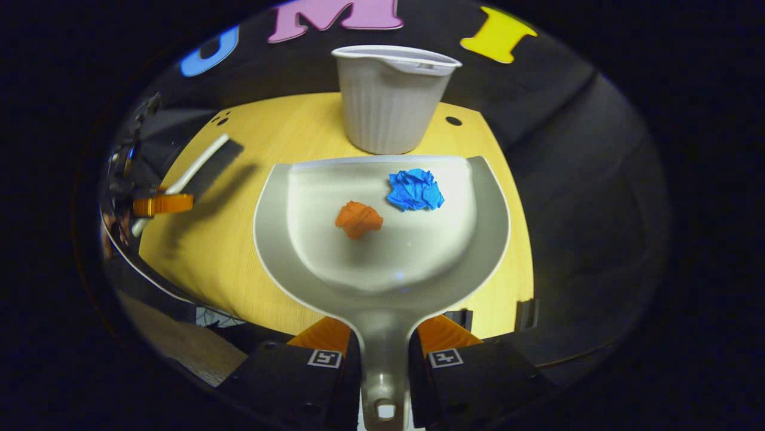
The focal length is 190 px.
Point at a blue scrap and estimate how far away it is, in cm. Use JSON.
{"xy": [416, 190], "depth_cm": 17.8}
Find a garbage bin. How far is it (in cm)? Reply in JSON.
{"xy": [391, 102], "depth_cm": 23.7}
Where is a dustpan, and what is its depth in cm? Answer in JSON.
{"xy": [382, 272], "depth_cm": 16.1}
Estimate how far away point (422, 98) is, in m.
0.232
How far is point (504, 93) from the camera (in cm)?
38.1
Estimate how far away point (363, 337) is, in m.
0.093
